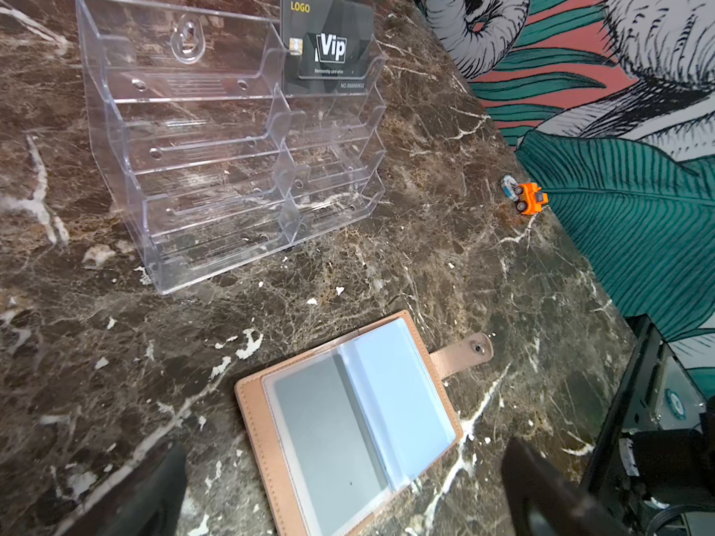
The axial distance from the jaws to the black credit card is 21.5 cm.
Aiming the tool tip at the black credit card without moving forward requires 1.1 cm left and 12.3 cm up.
